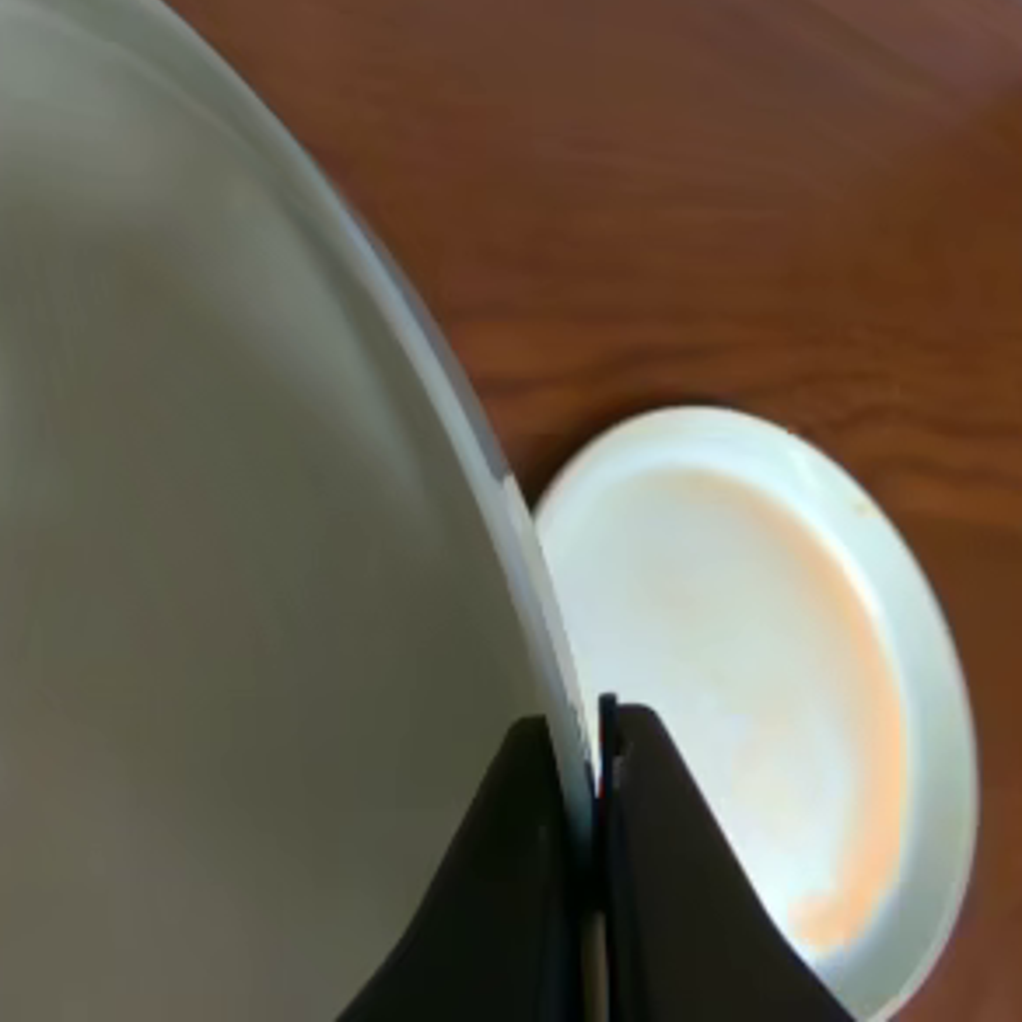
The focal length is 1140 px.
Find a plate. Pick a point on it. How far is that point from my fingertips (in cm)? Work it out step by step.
Where the fingertips would meet: pixel (550, 804), depth ≈ 9.5 cm
Plate: pixel (754, 621), depth ≈ 37.5 cm
Ahead = object depth − fingertip depth = 37.5 − 9.5 = 28.0 cm
Right of the fingertips ≈ 6.7 cm
Down from the fingertips ≈ 4.2 cm
Total distance = √(ahead² + right² + down²) = √(28.0² + 6.7² + 4.2²) = 29.1 cm
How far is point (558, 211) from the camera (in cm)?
40.1
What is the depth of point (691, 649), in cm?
35.6
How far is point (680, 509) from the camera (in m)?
0.38
